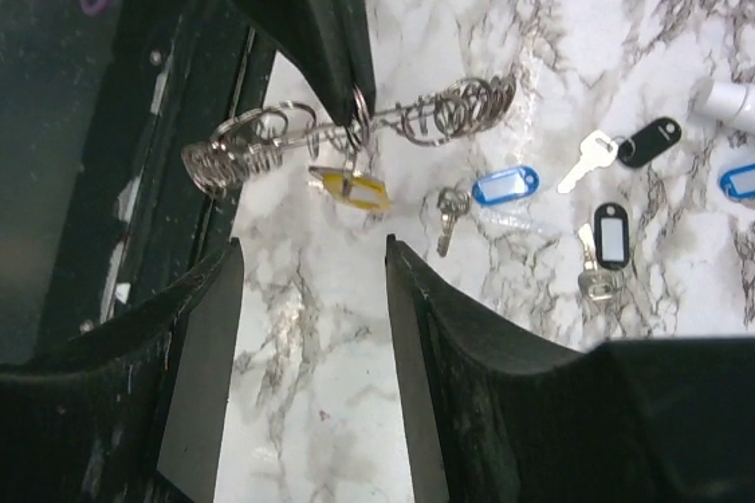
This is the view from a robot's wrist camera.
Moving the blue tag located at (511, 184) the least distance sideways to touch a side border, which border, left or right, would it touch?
Right
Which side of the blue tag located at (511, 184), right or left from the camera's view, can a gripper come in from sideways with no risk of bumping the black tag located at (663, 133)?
Left
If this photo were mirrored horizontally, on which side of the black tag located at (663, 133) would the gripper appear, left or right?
Right
